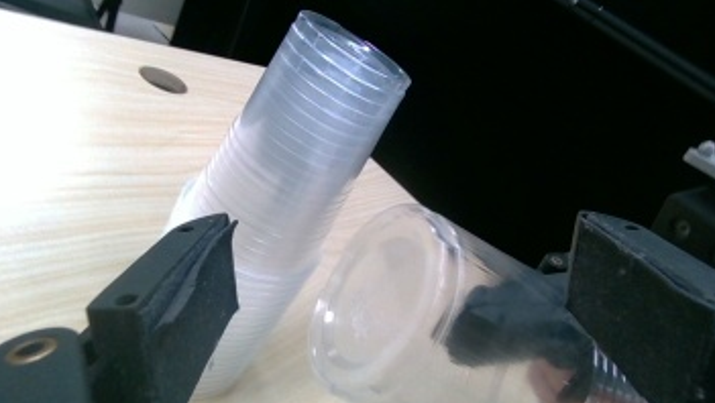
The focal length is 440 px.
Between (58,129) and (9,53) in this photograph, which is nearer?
(58,129)

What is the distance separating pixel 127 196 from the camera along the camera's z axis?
307mm

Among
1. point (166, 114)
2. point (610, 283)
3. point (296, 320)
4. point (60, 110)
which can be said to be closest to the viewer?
point (610, 283)

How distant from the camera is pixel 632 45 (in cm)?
78.0

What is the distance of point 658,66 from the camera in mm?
760

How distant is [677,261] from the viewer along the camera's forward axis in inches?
3.02

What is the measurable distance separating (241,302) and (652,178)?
83.3cm

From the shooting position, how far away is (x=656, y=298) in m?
0.074

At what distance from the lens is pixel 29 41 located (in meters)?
0.385

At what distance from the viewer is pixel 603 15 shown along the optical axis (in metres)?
0.802

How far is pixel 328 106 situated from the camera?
0.157 metres

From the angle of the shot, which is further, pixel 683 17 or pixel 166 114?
pixel 683 17

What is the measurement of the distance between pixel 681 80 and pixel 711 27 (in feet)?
0.292

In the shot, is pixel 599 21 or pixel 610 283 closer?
pixel 610 283

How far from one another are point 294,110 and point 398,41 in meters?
0.996

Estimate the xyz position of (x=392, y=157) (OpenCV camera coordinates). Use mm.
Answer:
(86, -108, 1102)

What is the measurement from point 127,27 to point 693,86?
5.793 ft

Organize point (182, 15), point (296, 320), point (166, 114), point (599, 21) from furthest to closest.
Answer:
point (182, 15) → point (599, 21) → point (166, 114) → point (296, 320)

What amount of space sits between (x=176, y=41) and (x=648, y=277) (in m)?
1.605

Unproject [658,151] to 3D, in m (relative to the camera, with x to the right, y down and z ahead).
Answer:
(0.532, -0.088, 0.774)

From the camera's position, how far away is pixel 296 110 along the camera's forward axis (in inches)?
6.22

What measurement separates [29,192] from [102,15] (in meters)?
1.011

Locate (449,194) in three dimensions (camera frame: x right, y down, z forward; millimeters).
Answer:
(209, -16, 1010)
